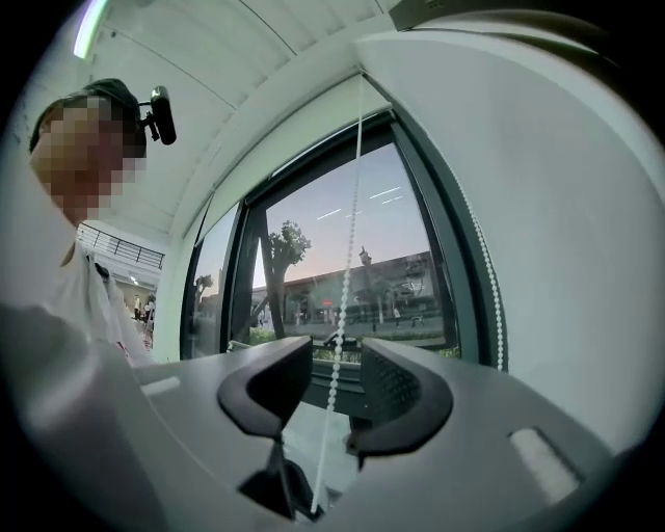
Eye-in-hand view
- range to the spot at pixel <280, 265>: 0.580 meters
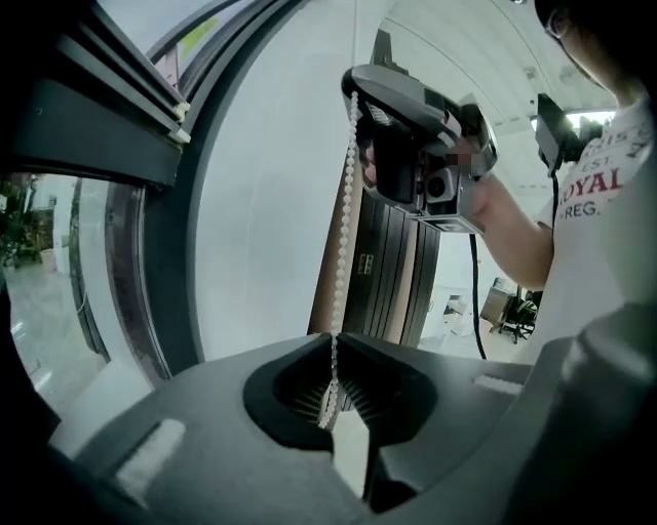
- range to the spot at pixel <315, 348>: 0.082 meters
